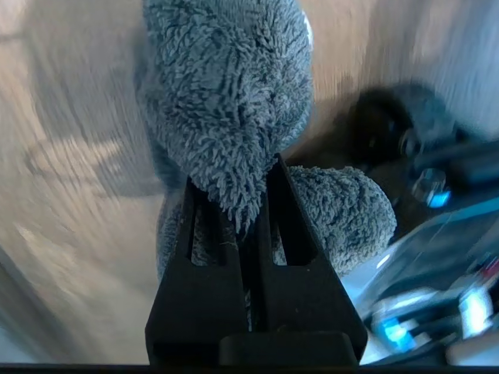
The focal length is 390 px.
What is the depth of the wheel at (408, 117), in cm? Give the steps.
Actual size ≈ 12.0 cm
Endpoints: (351, 132), (445, 109)
Size in the image = √((445 - 351)² + (132 - 109)²) = 97 px
Distance = focal length × actual size / size in the image = 390 × 12.0 / 97 = 48.2 cm
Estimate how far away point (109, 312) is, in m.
0.723
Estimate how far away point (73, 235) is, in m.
0.584
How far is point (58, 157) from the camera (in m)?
0.494
